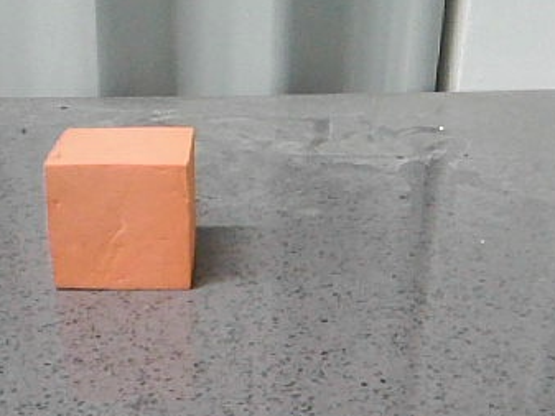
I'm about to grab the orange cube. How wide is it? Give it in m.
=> 0.063 m
